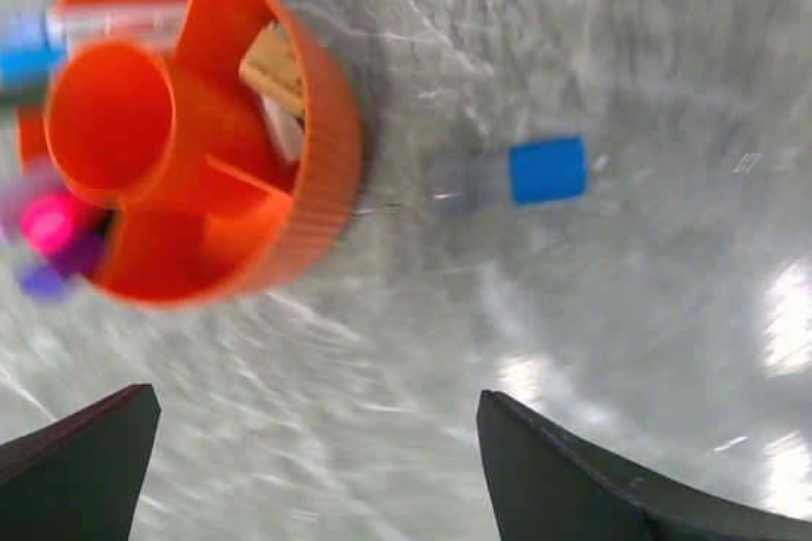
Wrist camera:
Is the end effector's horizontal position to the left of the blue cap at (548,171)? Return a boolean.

True

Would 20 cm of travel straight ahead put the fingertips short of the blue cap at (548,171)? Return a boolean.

False

